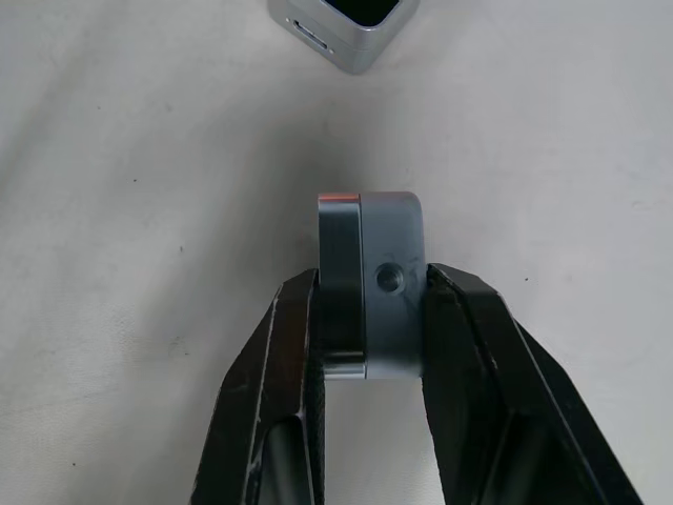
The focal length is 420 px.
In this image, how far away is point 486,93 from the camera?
14.9 centimetres

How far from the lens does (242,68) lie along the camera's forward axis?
142 mm

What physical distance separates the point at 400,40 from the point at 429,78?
0.059 feet

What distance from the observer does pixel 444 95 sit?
0.15 meters

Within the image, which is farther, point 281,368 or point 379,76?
point 379,76

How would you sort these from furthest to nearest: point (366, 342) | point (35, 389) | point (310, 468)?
point (35, 389)
point (366, 342)
point (310, 468)

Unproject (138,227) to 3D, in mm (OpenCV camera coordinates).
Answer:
(-58, -7, 127)

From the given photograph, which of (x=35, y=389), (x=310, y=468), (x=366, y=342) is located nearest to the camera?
(x=310, y=468)

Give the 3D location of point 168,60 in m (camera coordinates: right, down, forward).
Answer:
(-0.054, -0.064, 0.140)

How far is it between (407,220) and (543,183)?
80 mm

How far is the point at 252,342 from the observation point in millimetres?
68

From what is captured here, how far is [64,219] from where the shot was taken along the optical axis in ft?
0.41

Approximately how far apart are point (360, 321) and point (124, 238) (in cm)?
8.1

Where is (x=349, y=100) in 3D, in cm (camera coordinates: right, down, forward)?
(0.7, -5.2, 14.3)

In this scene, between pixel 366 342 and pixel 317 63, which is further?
pixel 317 63

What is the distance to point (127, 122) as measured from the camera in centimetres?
13.3

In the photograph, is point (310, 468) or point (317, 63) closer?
point (310, 468)

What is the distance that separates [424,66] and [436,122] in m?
0.02

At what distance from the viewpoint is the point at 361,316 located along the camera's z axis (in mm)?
86

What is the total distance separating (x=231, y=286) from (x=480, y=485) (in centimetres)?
8.6

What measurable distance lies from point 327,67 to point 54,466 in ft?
0.48

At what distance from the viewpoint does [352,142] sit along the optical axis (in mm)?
140

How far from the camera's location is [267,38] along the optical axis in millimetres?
146
